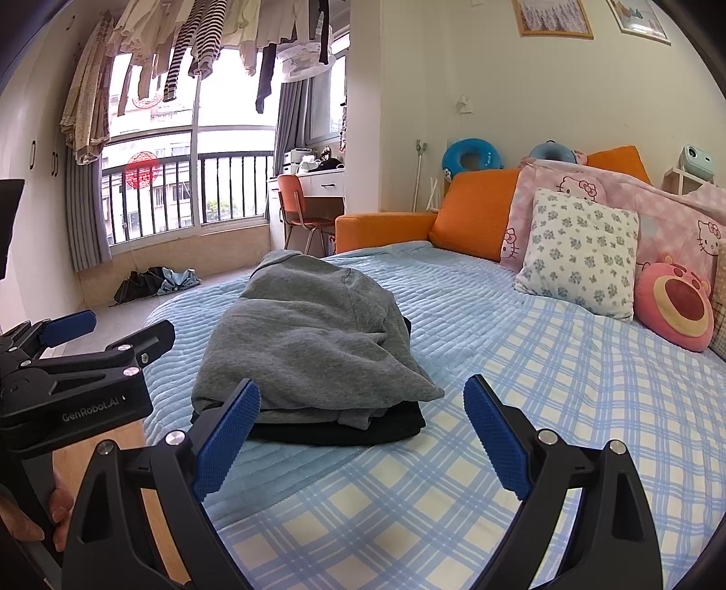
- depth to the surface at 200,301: 0.609 meters
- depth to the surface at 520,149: 1.100 meters
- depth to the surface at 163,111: 1.507 meters
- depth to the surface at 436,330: 0.513 meters
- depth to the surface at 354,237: 1.024 meters
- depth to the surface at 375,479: 0.231 meters
